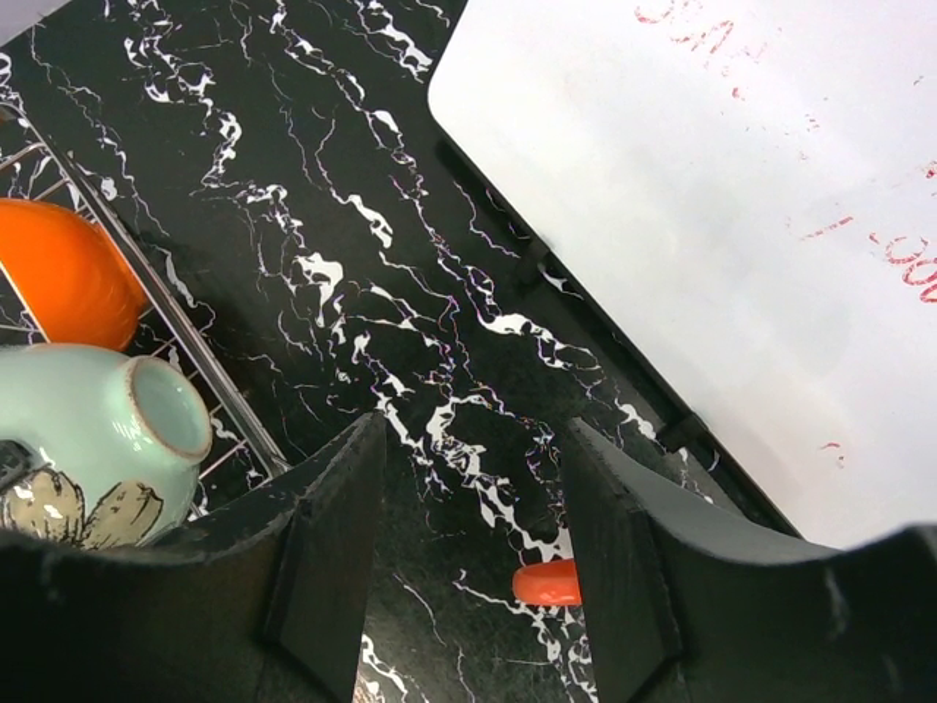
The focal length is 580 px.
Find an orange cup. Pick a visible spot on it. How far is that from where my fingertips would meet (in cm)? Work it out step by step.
Where the fingertips would meet: pixel (467, 432), depth ≈ 14.9 cm
Orange cup: pixel (73, 279), depth ≈ 30.9 cm
Ahead = object depth − fingertip depth = 30.9 − 14.9 = 16.0 cm
Right of the fingertips ≈ -21.6 cm
Down from the fingertips ≈ -6.2 cm
Total distance = √(ahead² + right² + down²) = √(16.0² + (-21.6)² + (-6.2)²) = 27.6 cm
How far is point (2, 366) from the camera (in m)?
0.220
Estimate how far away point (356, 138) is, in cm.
43.8
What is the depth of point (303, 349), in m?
0.403
